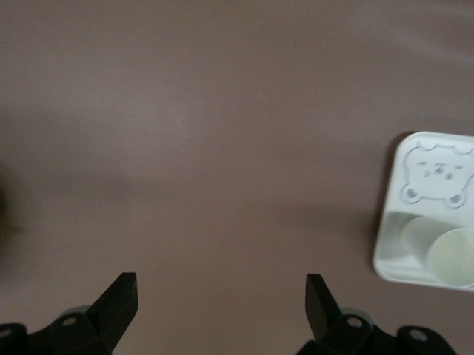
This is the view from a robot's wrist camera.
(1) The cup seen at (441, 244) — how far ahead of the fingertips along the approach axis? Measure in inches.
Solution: 6.7
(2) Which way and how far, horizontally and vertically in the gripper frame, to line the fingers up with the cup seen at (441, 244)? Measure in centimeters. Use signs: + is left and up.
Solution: [-24.9, -2.8]
